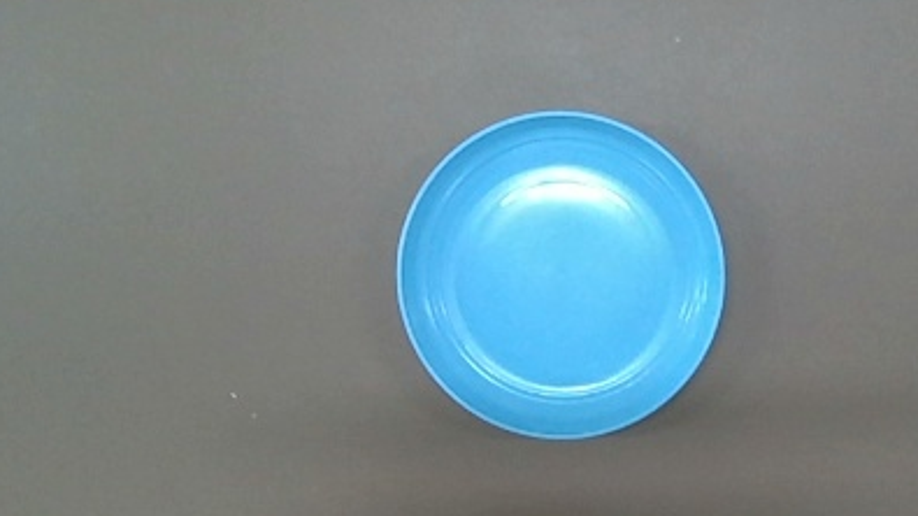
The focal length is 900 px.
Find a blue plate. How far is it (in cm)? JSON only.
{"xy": [561, 254], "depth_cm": 55.6}
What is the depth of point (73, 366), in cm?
57.8
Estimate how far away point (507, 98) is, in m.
0.554
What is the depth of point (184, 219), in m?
0.566
